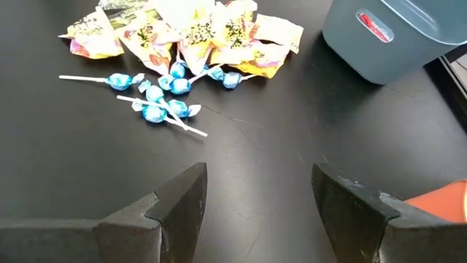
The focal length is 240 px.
- Which direction, left or right, would you tug the lollipop at (119, 80) to get it farther from the middle of the image?
- Left.
- Viewing the camera frame through a mirror by mistake, on which side of the gripper would the white stick at (63, 77) seem to be, left or right?
- Right.
- Seen from the wrist camera, should the robot steer its gripper right or left to approach the lollipop at (119, 80)?
- Left.
- In a 1x2 grid whose cells are indexed by decreasing x, which cell contains the blue-grey bin at (407, 44), column 1 or column 0?
- Column 0.
